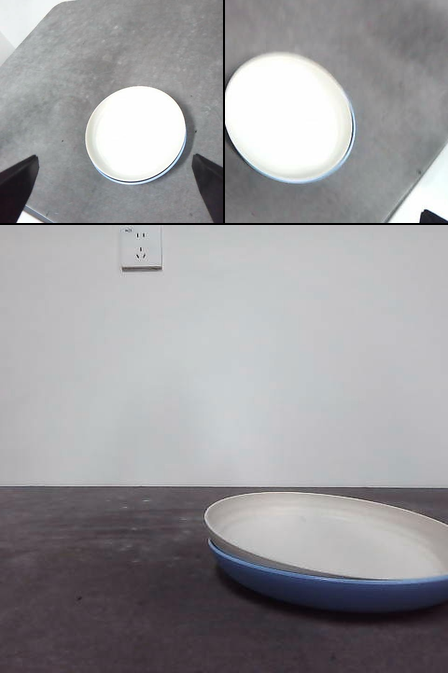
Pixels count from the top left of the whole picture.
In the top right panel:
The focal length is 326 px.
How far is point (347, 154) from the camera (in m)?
0.50
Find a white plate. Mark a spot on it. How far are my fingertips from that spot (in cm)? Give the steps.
Where the fingertips would meet: at (302, 220), depth ~ 12.3 cm
White plate: at (287, 116), depth ~ 51.5 cm
Forward = object depth - fingertip depth = 51.5 - 12.3 = 39.2 cm
Right of the fingertips ~ -2.2 cm
Down from the fingertips ~ -7.0 cm
Distance = sqrt(forward**2 + right**2 + down**2) = sqrt(39.2**2 + (-2.2)**2 + (-7.0)**2) = 39.9 cm
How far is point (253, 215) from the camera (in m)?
0.46
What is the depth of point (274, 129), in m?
0.50
